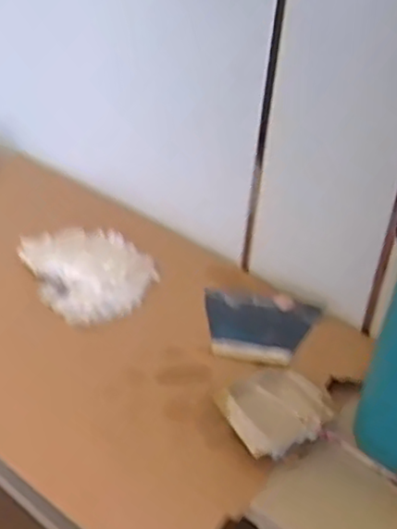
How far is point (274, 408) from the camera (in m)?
0.63
